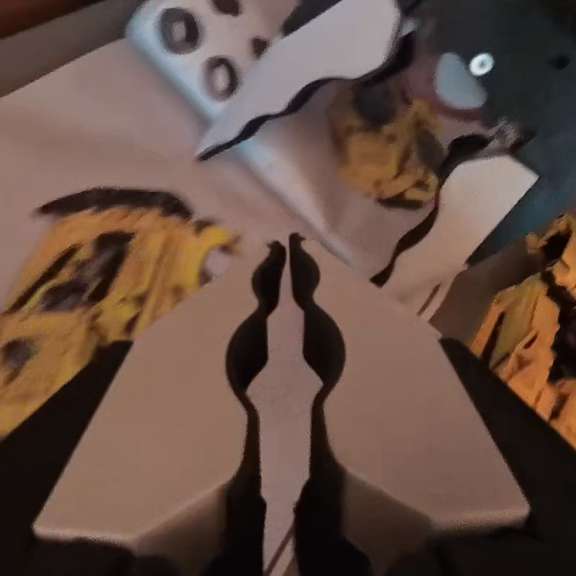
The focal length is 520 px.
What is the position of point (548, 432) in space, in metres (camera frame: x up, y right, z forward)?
(-0.022, 0.039, 0.077)

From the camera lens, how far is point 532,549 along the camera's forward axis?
6.2 centimetres

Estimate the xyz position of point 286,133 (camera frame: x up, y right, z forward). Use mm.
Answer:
(71, -1, 240)

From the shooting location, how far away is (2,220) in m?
0.175

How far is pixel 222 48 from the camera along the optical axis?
0.231m

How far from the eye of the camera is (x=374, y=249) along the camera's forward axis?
251 mm

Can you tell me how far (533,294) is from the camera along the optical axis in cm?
27.4

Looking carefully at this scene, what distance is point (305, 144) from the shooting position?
0.809 ft

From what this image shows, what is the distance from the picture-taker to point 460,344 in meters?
0.095

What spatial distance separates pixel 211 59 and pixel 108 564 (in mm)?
215

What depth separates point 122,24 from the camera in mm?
238

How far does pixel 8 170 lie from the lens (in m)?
0.181

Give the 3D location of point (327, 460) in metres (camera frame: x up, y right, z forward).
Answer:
(-0.025, 0.006, 0.076)
